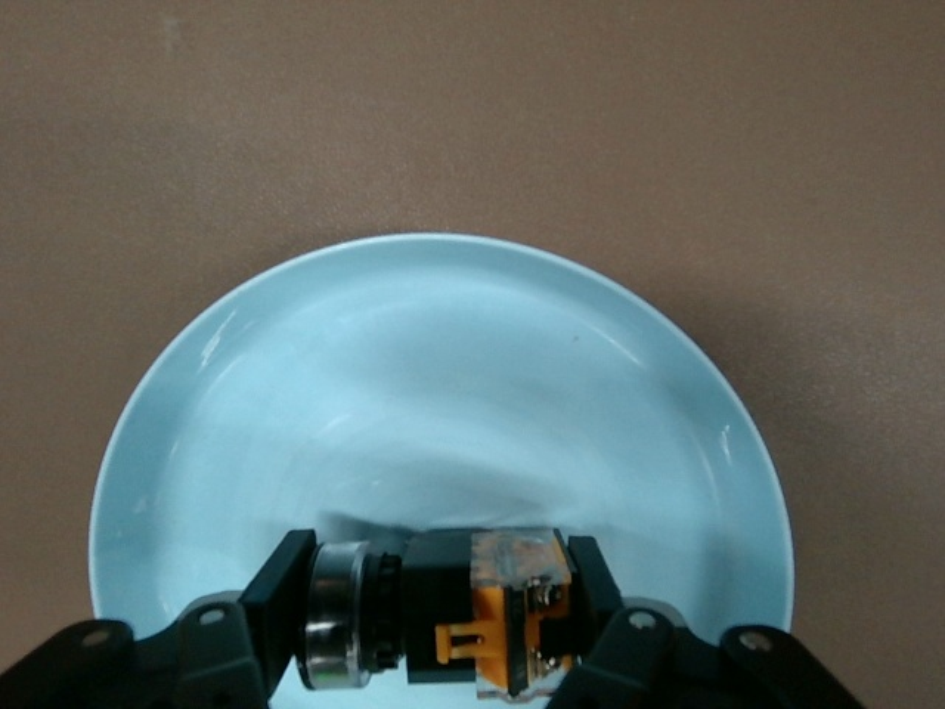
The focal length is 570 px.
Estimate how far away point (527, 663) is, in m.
0.13
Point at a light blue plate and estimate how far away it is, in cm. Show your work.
Pixel: (411, 380)
Edges: (113, 432), (759, 437)
Size in pixels = √((759 - 113)² + (437 - 432)²) = 646 px
Real size ≈ 16.3 cm
Distance from the camera = focal length · real size / size in pixels = 570 · 16.3 / 646 = 14.4 cm
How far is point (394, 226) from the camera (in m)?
0.16
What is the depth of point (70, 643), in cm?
10.1
